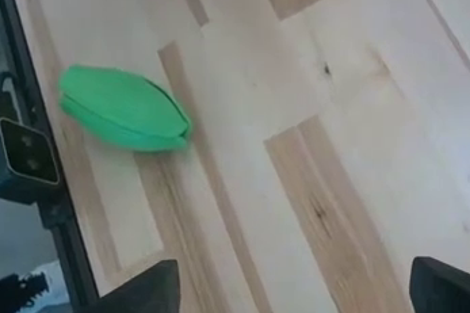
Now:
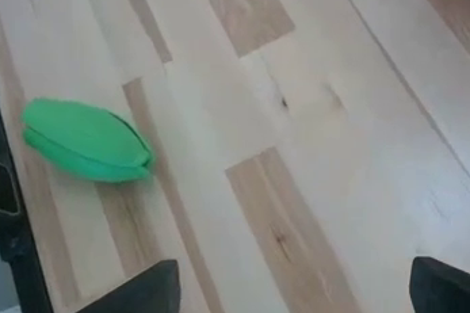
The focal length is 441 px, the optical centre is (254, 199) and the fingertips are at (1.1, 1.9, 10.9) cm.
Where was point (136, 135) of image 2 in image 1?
[173, 103]
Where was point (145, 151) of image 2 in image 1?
[182, 120]
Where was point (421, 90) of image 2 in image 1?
out of view
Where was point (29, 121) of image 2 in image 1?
[65, 89]
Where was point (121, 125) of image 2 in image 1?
[157, 93]
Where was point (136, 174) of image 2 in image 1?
[173, 144]
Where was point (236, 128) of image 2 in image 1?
[276, 96]
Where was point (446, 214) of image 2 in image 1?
out of view
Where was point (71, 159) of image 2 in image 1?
[107, 128]
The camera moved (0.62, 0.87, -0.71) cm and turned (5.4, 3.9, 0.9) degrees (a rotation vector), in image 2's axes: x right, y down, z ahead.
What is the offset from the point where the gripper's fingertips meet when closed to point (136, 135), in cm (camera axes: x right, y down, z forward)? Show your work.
In image 1: (173, 103)
Lens distortion: small, but the parallax is too slight for a reliable depth
Estimated depth ≈ 29.0 cm
Right of the camera = (x - centre x) · depth / focal length = (136 - 254) · 29.0 / 441 = -7.8 cm
Down from the camera = (y - centre y) · depth / focal length = (135 - 199) · 29.0 / 441 = -4.2 cm
From the fingertips = (right, down, depth) - fingertips = (-7.8, -4.2, 29.0) - (1.1, 1.9, 10.9) = (-8.9, -6.1, 18.1) cm
Between the fingers? no
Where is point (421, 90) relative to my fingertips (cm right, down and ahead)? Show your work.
In image 1: out of view, so can't triangulate
Estimated depth ≈ 28.3 cm
Right of the camera = (x - centre x) · depth / focal length = (421 - 254) · 28.3 / 441 = 10.7 cm
Down from the camera = (y - centre y) · depth / focal length = (90 - 199) · 28.3 / 441 = -7.0 cm
From the fingertips = (right, down, depth) - fingertips = (10.7, -7.0, 28.3) - (1.1, 1.9, 10.9) = (9.6, -8.9, 17.4) cm
Between the fingers? no
